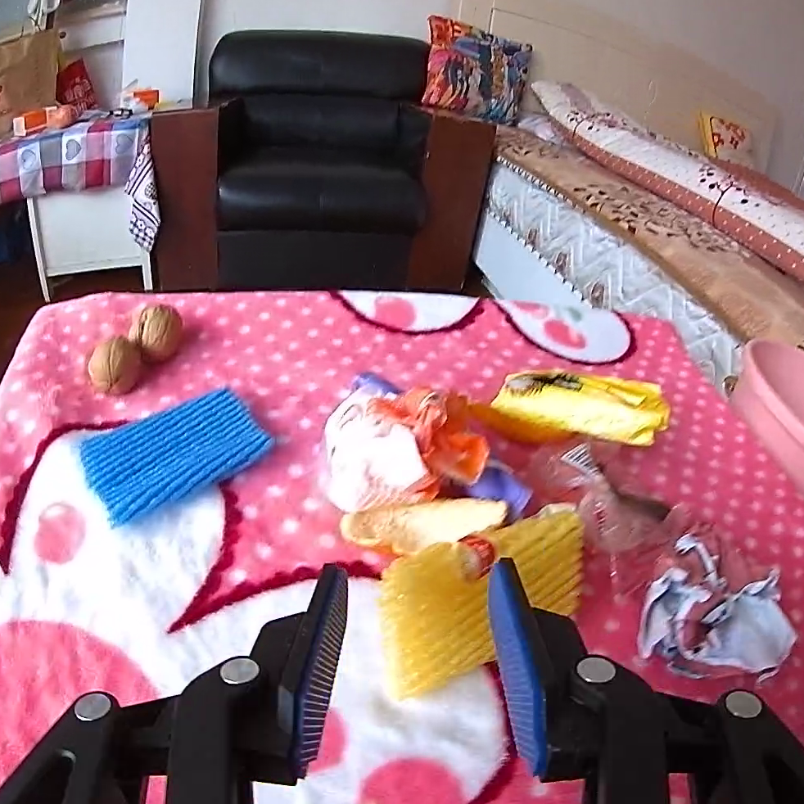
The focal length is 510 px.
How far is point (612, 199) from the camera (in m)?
0.864
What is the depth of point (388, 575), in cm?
14.7
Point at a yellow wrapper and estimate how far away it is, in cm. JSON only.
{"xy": [603, 407], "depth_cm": 24.4}
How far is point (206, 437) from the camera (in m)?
0.227
